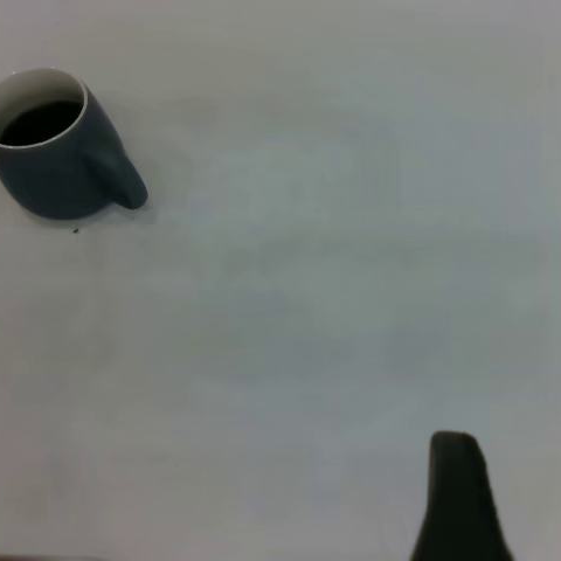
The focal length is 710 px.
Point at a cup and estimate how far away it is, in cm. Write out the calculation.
Position in the image: (50, 140)
Edges: (14, 74), (89, 214)
Apparent size = sqrt((89 - 14)^2 + (214 - 74)^2) = 159 px
Actual size ≈ 11.6 cm
Distance = focal length * actual size / apparent size = 710 * 11.6 / 159 = 51.8 cm
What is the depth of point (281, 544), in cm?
43.9
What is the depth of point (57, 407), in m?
0.480
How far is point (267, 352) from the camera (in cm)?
50.1
